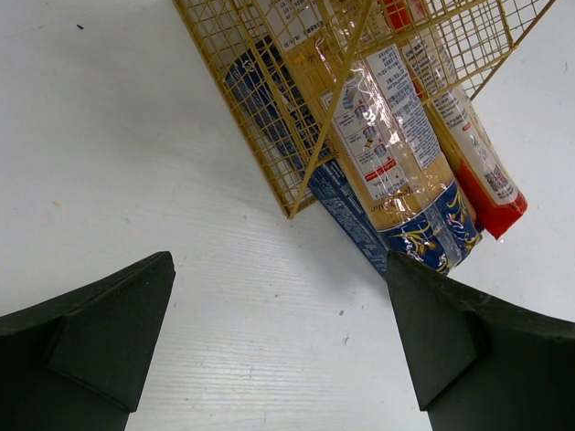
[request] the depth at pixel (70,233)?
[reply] Around 25.1 cm.
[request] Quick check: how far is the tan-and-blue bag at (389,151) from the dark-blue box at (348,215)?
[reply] ~8.6 cm
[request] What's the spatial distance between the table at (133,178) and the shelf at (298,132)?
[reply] Approximately 13.0 cm.
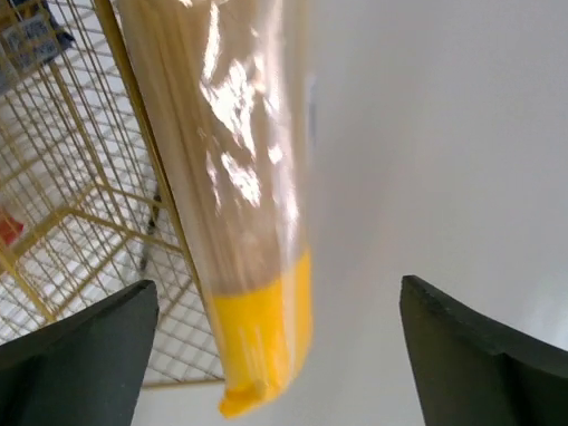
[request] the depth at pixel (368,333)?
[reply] Around 43.3 cm.
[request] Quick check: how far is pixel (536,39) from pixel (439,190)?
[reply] ~15.2 cm
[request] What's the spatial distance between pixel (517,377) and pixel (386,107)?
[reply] Approximately 38.6 cm.
